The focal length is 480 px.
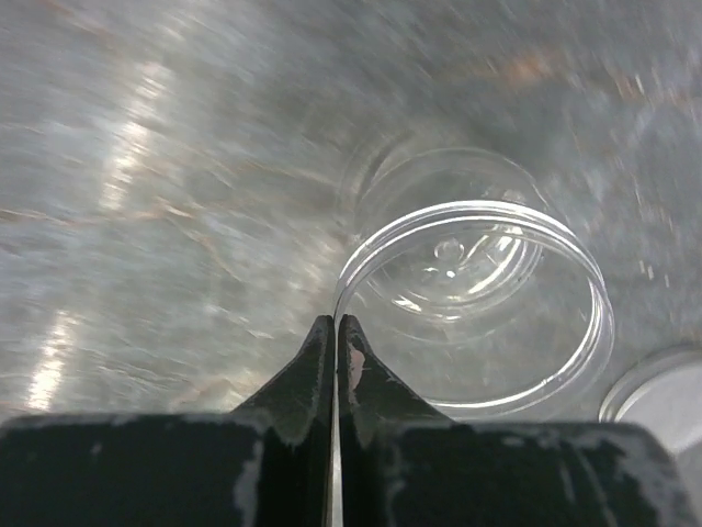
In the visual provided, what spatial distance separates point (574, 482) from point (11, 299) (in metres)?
0.227

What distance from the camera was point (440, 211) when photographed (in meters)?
0.205

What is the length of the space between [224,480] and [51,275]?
19.9cm

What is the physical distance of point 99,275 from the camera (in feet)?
0.643

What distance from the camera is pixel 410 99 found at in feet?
0.596

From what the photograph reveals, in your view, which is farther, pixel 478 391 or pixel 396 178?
pixel 478 391

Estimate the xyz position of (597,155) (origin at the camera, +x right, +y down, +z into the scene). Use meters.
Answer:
(0.107, -0.047, 0.208)

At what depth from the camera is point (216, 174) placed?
0.183 metres

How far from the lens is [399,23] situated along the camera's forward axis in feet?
0.550

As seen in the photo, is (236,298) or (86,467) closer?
(86,467)

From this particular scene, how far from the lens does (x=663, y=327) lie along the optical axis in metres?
0.270

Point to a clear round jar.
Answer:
(595,318)

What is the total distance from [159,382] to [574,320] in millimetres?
218

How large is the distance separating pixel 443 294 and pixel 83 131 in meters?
0.167

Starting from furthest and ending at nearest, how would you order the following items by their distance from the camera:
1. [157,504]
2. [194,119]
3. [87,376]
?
[87,376]
[194,119]
[157,504]

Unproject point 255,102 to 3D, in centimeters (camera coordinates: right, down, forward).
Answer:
(-3.5, -5.9, 17.3)

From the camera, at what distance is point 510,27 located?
17.5cm

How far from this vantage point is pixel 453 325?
0.245 metres
